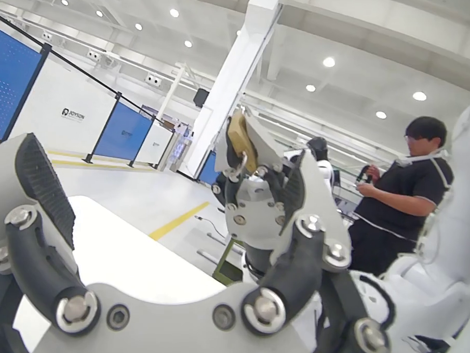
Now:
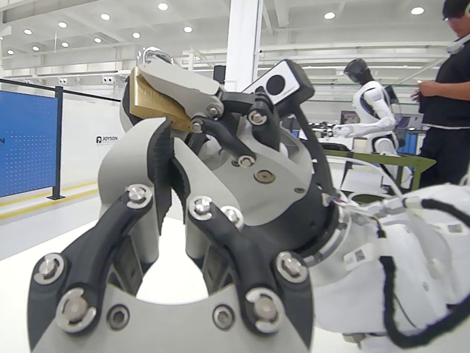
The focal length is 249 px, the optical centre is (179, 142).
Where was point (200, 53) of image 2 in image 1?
[191, 70]
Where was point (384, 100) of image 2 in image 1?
[329, 180]
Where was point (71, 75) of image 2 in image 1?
[58, 34]
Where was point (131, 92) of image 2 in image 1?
moved
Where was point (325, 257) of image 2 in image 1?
hidden
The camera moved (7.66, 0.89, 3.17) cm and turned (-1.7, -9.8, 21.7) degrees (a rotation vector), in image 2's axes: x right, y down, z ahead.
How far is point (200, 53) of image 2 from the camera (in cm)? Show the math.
Same point in image 1: (191, 70)
Lens distortion: small
With the camera's turn undone = (191, 70) rotated by (1.7, 9.8, -21.7) degrees = (204, 54)
Shift in x = 204 - 200 = 4 px, too small to triangulate
Estimated depth ≈ 600.7 cm
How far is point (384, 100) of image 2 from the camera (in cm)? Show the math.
Same point in image 1: (329, 180)
Lens distortion: too large to triangulate
Estimated depth ≈ 177.4 cm
